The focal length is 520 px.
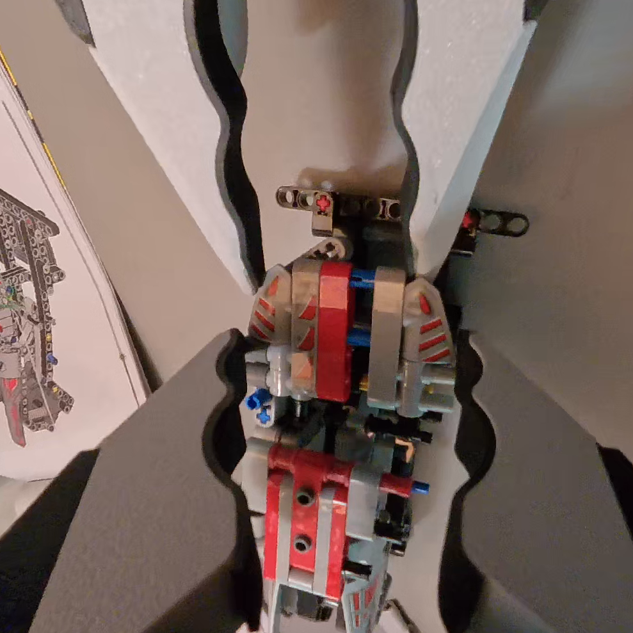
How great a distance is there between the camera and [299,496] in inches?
5.43

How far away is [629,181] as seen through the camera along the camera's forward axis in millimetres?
167

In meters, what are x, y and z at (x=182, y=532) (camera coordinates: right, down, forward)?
(-0.020, 0.032, 0.074)

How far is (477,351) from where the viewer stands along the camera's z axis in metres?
0.118

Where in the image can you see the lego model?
(338, 412)

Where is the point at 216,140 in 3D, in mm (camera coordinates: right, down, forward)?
(-20, -35, 113)

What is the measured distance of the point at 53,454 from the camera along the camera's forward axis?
0.925ft

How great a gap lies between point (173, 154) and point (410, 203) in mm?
51

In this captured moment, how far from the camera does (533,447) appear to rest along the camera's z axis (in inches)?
3.46

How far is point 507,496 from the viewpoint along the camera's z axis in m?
0.077

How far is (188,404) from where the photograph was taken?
10.4 centimetres

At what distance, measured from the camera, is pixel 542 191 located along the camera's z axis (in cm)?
17.7

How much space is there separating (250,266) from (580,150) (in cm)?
11.5
